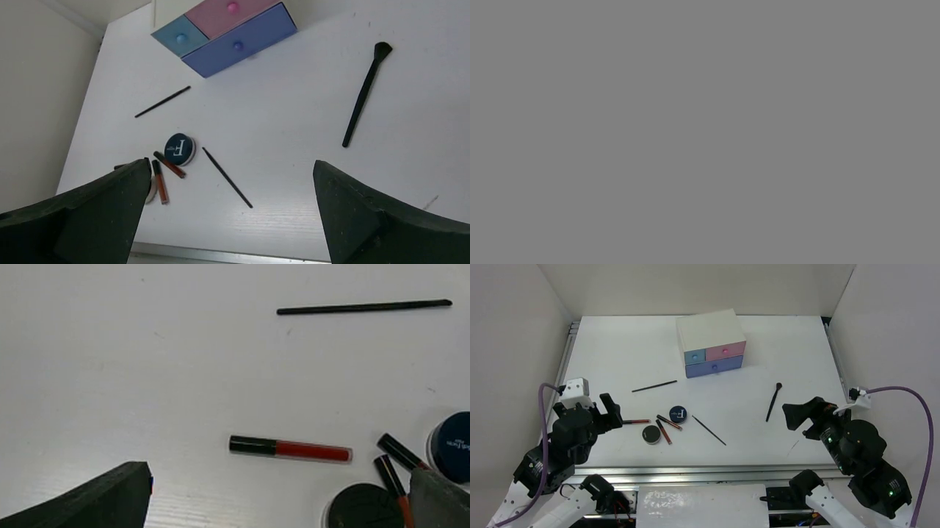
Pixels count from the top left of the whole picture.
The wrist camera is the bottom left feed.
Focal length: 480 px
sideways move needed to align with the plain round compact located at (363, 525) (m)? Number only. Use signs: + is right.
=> 0.058
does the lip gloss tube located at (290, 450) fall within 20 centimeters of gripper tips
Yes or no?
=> No
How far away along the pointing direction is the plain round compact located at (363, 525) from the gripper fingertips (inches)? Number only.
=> 3.8
